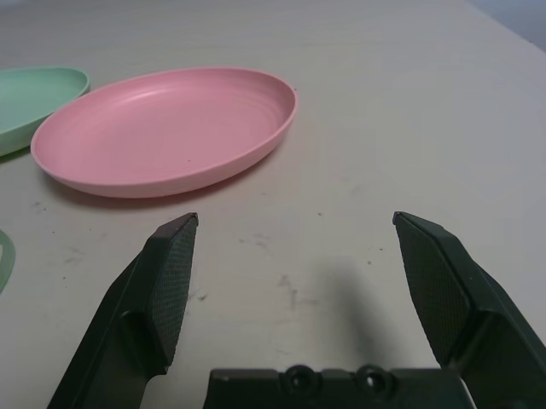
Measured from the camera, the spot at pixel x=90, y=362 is 0.07 metres away.
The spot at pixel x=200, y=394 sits 0.12 metres from the camera.
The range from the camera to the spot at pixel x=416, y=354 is 0.13 metres.
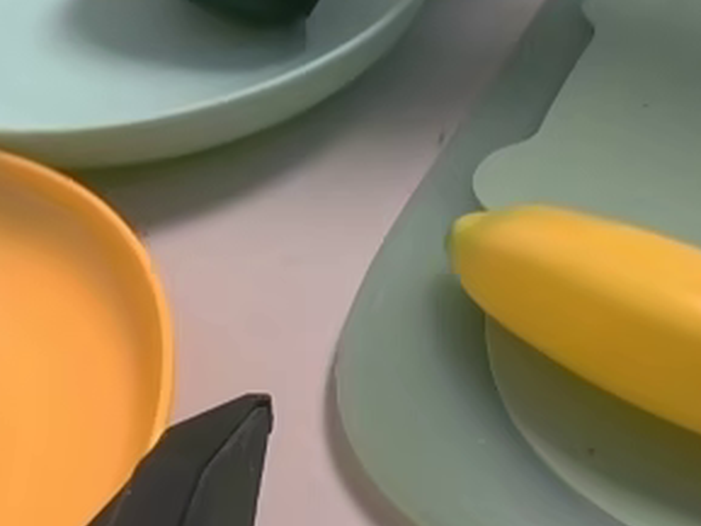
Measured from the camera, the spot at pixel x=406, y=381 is 0.21 metres away.
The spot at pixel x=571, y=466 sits 0.19 metres from the camera.
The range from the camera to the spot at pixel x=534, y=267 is 0.19 metres.
